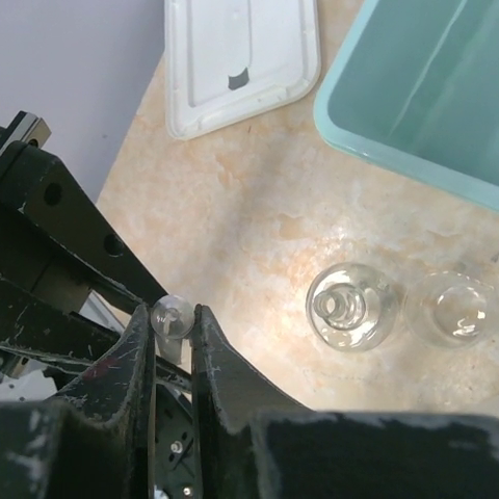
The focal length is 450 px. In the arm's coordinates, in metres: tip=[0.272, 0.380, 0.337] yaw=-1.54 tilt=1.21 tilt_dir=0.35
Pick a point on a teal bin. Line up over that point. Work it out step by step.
Teal bin: pixel (473, 96)
Spot straight below the gripper: (418, 339)
Error right in the picture ≈ 0.068 m
Error up in the picture ≈ 0.202 m
Picture right, in the arm's axes = (cos(yaw), sin(yaw)) = (cos(-1.54), sin(-1.54)) = (0.031, -1.000)
Picture up, in the arm's axes = (-sin(yaw), cos(yaw)) = (1.000, 0.031)
Move = error right × picture right + error up × picture up = 0.068 × (0.031, -1.000) + 0.202 × (1.000, 0.031) = (0.204, -0.062) m
Goal = tip + move = (0.272, 0.380) + (0.204, -0.062) = (0.476, 0.318) m
Length of the move = √(0.204² + (-0.062)²) = 0.213 m
Lined up to begin with (within 0.02 m)? 0.213 ≥ 0.02, so no
